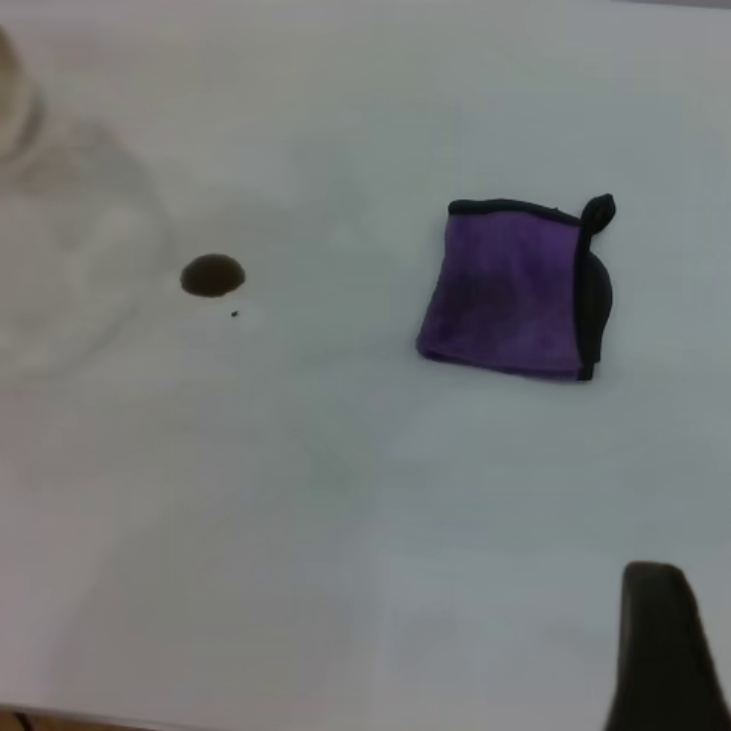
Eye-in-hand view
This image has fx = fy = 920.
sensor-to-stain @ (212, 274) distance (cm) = 59.6
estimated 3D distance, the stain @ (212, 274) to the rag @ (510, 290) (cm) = 19.2
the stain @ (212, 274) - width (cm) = 4.1
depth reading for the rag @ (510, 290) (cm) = 58.0
